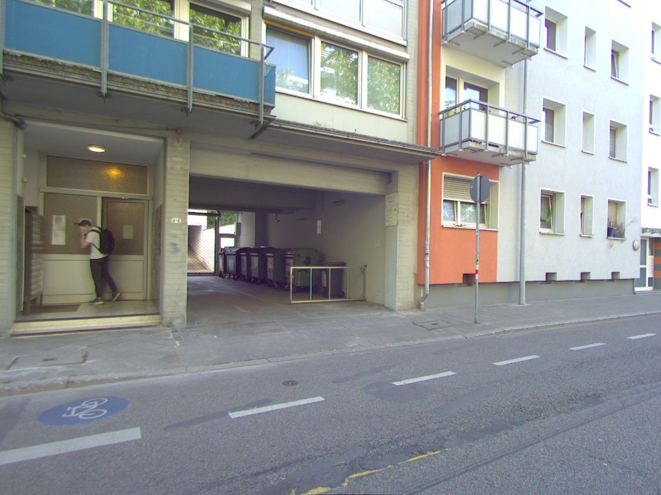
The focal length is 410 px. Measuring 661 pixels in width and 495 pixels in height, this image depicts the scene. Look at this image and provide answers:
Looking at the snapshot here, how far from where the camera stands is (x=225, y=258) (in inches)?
747

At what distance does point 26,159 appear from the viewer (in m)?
8.56

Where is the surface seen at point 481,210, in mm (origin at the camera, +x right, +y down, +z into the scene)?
(4416, -1046, 11682)

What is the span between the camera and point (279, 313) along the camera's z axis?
8837 mm

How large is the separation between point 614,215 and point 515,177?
608 centimetres

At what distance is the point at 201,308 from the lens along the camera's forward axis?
917 centimetres

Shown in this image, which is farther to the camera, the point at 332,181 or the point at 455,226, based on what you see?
the point at 455,226

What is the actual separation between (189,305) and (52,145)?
4165 millimetres

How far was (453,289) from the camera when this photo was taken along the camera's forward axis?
10.9m

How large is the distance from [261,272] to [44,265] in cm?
813

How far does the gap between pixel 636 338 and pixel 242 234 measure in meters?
17.2

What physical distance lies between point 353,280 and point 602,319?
6.48 metres

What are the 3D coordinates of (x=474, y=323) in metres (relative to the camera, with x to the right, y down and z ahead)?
(3.06, 1.55, 8.46)

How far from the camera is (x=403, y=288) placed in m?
10.1

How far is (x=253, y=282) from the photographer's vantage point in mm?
15577

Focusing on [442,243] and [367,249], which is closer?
[442,243]

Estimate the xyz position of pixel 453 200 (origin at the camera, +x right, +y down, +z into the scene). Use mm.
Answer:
(3429, -1269, 11188)

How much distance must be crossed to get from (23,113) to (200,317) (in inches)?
170

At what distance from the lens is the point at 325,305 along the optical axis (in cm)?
983

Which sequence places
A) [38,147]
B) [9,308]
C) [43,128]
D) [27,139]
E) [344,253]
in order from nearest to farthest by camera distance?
[9,308] → [43,128] → [27,139] → [38,147] → [344,253]

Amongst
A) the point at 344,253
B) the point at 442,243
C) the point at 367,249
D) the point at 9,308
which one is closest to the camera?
the point at 9,308

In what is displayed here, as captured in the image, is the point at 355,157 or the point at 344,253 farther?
the point at 344,253

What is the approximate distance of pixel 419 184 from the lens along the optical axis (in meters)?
10.2
